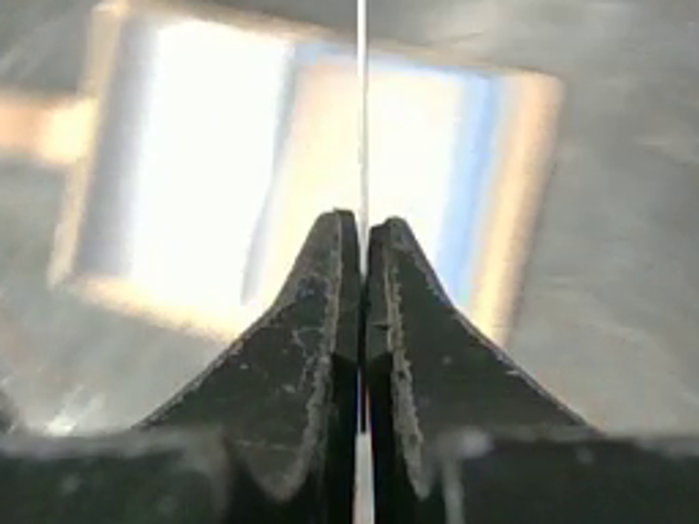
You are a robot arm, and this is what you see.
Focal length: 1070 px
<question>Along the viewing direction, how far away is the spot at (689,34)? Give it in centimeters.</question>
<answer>29.8</answer>
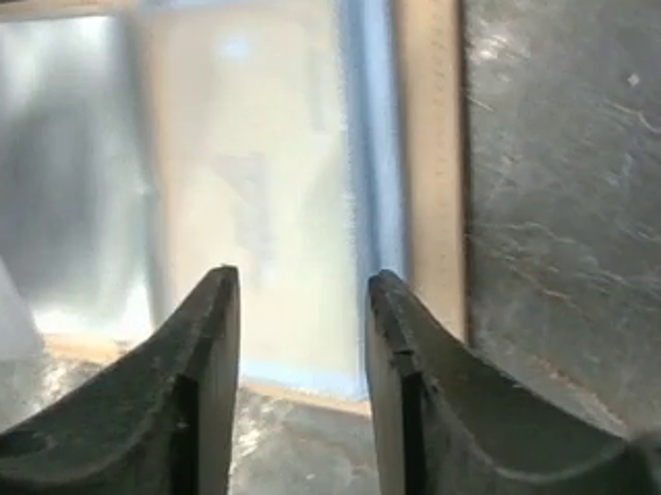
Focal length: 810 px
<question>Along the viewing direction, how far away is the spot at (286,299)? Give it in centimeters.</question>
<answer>19.3</answer>
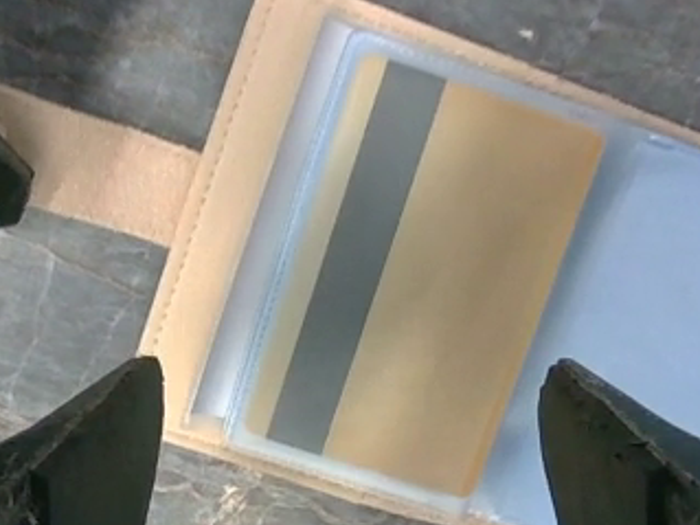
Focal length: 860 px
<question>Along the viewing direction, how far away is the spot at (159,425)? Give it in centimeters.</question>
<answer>14.7</answer>
